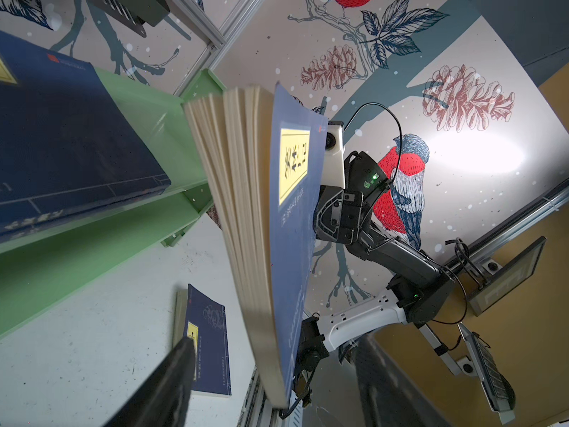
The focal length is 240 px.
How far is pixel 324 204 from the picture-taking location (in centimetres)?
27.2

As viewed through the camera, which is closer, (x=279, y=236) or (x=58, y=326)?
(x=279, y=236)

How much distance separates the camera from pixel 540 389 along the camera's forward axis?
3.006ft

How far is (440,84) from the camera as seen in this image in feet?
2.247

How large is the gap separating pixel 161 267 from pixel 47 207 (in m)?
0.456

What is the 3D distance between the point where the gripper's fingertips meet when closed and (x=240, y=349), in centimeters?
54.5

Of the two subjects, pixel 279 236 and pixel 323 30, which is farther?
pixel 323 30

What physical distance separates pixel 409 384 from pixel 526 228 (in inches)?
38.04

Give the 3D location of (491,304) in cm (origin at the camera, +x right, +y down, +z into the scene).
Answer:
(69.9, 28.6, 84.9)

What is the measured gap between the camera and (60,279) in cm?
26.0

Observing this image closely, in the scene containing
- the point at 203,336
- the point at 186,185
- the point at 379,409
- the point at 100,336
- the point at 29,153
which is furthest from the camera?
the point at 203,336

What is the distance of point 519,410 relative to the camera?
94.5 centimetres

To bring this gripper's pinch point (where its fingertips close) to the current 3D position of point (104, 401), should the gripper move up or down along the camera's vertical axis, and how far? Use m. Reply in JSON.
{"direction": "down", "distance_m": 0.191}

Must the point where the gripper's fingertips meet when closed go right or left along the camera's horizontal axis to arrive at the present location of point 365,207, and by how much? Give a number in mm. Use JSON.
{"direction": "right", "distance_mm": 137}

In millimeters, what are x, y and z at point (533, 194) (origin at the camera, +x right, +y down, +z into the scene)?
(732, -52, 739)

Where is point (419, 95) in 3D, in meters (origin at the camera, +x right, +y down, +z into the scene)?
(0.386, -0.316, 0.700)

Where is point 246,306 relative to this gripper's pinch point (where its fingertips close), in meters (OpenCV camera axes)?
(-0.011, -0.013, 0.005)

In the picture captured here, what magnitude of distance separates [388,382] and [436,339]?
0.946m

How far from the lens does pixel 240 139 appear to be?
8.0cm

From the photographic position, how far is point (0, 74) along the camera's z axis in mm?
138

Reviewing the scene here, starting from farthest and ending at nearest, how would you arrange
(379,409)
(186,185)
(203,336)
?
(203,336), (186,185), (379,409)

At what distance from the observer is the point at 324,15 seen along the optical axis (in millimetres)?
699

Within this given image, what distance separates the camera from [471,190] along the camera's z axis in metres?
0.752

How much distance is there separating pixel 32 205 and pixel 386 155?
79.0cm

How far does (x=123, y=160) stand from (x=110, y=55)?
53.8cm

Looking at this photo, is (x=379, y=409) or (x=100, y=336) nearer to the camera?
(x=379, y=409)

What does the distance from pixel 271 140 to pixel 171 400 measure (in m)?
0.083
